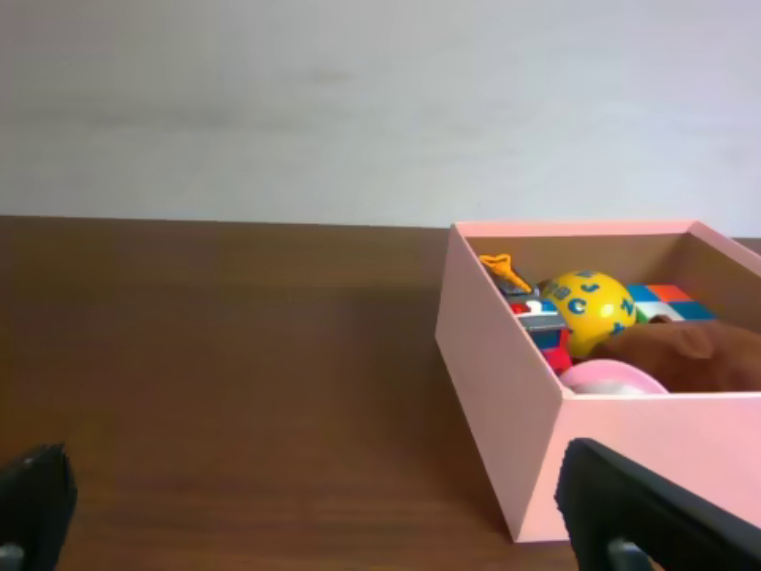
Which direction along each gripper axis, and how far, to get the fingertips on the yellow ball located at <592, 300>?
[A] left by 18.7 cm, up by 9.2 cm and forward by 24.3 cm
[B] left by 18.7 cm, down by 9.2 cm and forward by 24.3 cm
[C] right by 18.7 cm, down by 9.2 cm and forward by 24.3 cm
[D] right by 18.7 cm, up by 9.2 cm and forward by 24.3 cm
C
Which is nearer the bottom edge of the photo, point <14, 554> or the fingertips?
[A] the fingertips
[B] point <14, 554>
B
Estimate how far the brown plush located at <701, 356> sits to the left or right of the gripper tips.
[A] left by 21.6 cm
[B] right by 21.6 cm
B
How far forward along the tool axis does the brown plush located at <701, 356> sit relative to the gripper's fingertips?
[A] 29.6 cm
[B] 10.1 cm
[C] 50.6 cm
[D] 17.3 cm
D
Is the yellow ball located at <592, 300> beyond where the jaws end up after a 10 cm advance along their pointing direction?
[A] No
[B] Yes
B
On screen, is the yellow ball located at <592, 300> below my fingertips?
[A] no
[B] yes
A
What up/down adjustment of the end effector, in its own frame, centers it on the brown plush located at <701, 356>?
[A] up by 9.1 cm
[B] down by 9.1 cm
B
